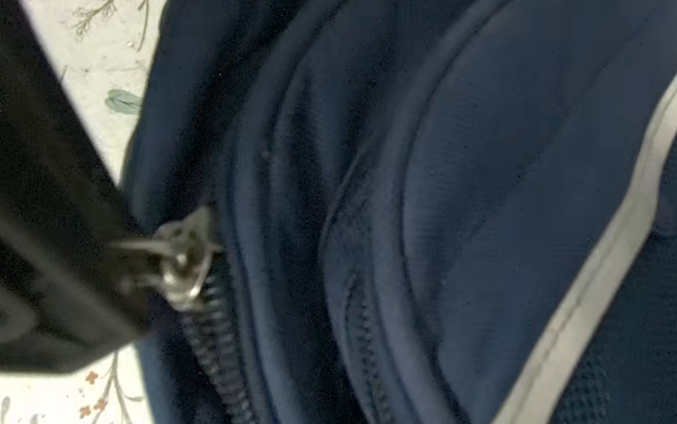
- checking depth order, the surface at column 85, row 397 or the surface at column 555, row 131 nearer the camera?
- The surface at column 555, row 131.
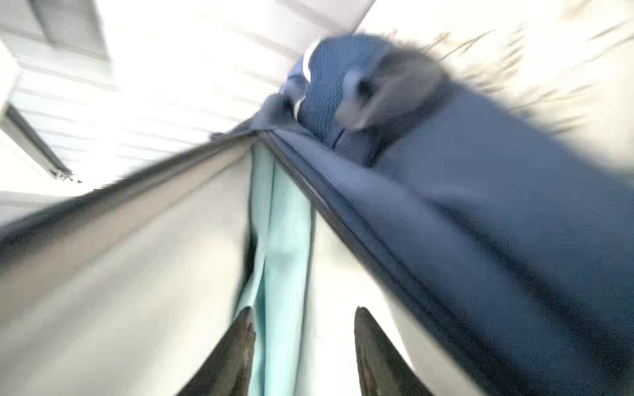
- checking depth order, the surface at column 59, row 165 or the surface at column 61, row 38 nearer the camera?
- The surface at column 61, row 38.
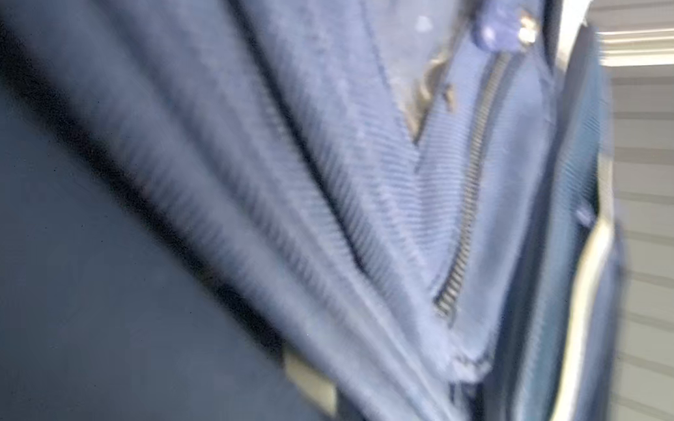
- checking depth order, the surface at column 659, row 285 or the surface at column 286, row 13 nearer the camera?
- The surface at column 286, row 13.
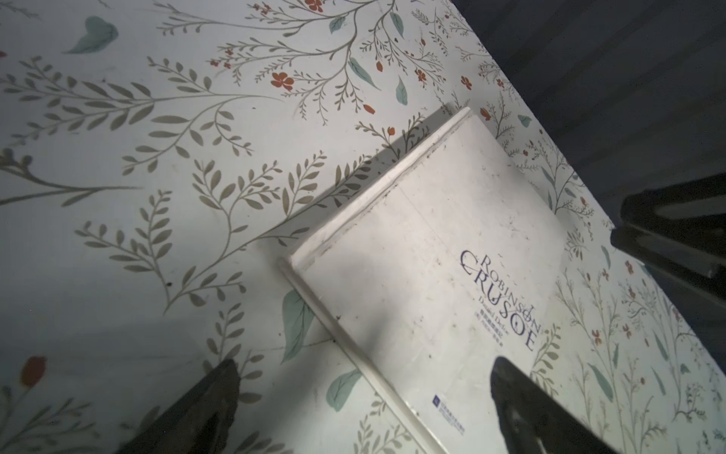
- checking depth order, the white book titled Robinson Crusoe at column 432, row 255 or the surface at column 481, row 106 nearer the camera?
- The white book titled Robinson Crusoe at column 432, row 255.
